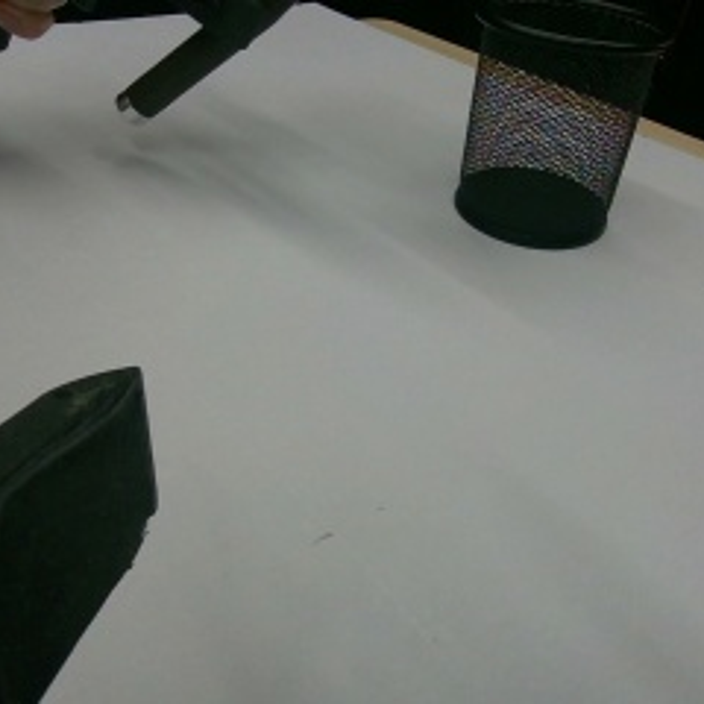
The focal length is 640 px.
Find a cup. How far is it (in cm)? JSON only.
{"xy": [570, 51], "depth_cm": 26.3}
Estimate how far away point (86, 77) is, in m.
0.44
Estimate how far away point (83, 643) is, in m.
0.15
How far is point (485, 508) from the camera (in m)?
0.20
